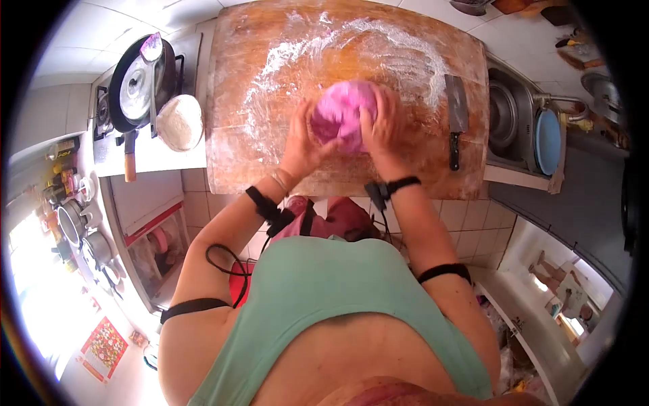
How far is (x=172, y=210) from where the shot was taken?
1.300m

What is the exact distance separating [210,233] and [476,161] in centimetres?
74.0

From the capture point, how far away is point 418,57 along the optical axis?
420 millimetres

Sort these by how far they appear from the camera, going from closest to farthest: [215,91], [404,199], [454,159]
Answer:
[404,199] → [215,91] → [454,159]

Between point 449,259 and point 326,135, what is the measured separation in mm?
354

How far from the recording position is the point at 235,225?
342mm

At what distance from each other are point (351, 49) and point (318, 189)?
39.0cm

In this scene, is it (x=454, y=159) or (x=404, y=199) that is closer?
(x=404, y=199)

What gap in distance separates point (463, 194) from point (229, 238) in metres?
0.670

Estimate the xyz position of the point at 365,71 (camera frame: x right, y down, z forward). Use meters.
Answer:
(0.108, -0.336, 0.441)

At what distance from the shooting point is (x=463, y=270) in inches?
10.79

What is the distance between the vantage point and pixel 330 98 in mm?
388

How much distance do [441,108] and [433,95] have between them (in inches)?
1.70

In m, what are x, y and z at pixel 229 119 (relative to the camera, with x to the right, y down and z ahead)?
(-0.250, -0.228, 0.485)

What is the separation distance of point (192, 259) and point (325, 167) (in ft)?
1.229

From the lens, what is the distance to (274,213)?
0.416 meters

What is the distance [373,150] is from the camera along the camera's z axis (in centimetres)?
44.0

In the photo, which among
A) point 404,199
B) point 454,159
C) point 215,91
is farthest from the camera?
point 454,159

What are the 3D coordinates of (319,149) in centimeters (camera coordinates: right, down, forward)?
(-0.7, -10.7, 40.0)

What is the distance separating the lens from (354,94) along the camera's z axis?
369 mm

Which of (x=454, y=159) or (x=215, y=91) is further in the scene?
(x=454, y=159)

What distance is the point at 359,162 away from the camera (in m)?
0.526

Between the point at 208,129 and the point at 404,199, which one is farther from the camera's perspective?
the point at 208,129
